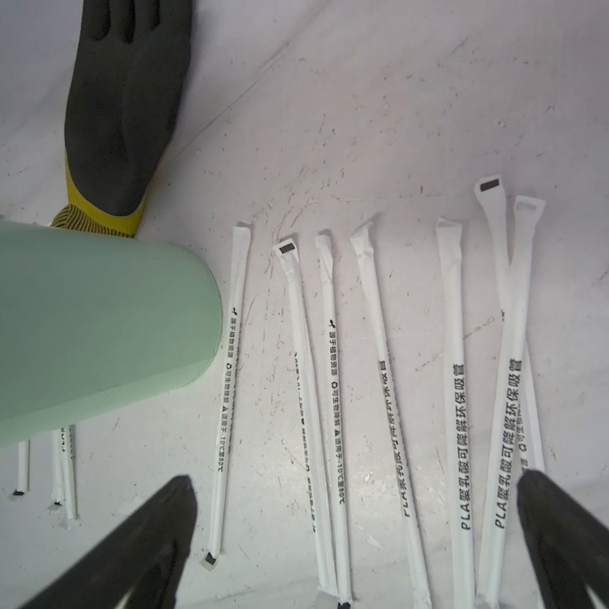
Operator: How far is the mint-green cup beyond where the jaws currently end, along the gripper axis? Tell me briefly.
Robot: Looks like 5.8 cm.
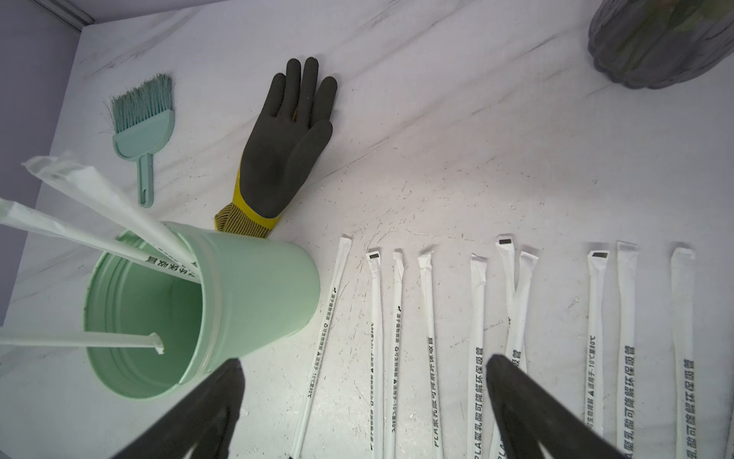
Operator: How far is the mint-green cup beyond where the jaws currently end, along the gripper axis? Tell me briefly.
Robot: Looks like 8.2 cm.
